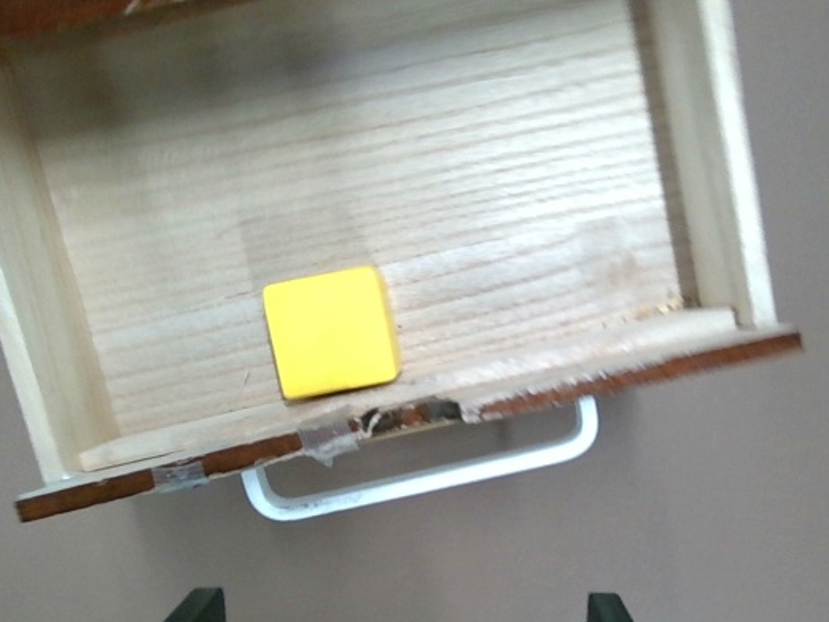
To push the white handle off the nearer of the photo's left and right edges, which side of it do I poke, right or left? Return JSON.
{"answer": "right"}

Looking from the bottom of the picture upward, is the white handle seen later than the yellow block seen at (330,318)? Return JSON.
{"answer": "no"}

